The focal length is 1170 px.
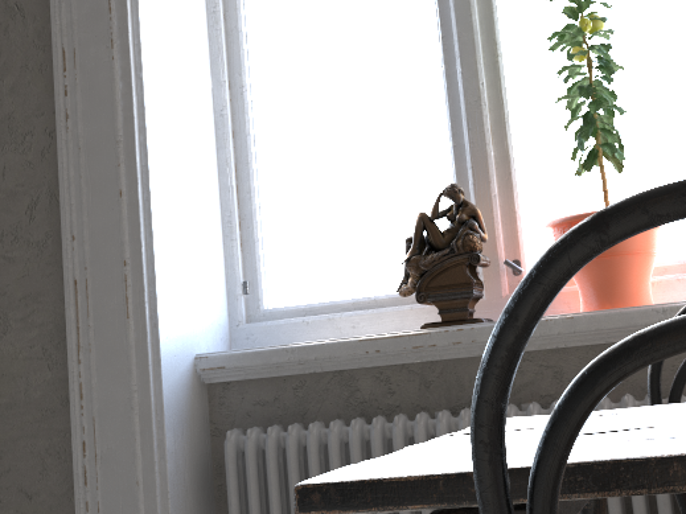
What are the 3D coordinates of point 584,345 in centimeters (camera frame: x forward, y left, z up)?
(251, -52, -19)

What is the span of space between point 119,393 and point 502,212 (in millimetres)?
968

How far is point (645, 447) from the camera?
3.42ft

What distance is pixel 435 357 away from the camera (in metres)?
2.60

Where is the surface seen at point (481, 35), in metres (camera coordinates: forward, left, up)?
(2.82, -0.34, 0.54)

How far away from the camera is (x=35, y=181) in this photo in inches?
108

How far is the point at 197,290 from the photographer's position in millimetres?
2806

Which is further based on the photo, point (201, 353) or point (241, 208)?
point (241, 208)

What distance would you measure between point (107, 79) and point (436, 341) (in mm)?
947

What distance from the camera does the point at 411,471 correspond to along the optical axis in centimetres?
105

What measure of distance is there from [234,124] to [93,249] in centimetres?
57

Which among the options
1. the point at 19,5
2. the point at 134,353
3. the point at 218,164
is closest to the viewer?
the point at 134,353

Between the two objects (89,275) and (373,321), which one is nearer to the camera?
(89,275)

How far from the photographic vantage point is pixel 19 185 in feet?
9.03

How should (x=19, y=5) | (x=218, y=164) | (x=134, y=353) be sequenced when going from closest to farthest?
(x=134, y=353), (x=19, y=5), (x=218, y=164)

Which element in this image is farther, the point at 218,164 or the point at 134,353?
the point at 218,164

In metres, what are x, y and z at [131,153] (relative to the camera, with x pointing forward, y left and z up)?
(2.64, 0.47, 0.23)

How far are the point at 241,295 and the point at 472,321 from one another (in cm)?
66

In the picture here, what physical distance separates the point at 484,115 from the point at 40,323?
1.13 metres

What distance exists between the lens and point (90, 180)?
8.73 ft

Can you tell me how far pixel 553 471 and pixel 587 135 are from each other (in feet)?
6.07

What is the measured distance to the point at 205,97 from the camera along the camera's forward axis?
297 cm

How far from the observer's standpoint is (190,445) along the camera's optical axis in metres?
2.69
